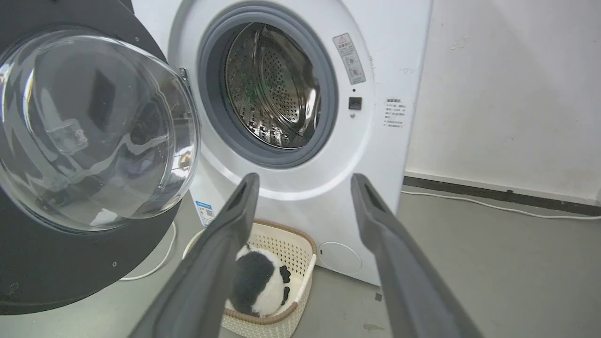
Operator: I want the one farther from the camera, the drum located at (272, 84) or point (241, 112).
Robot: the drum located at (272, 84)
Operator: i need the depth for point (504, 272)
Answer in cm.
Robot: 61 centimetres
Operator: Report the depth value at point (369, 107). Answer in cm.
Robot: 39 centimetres
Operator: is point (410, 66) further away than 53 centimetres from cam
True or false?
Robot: false
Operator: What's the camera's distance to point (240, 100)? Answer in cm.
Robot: 65 centimetres
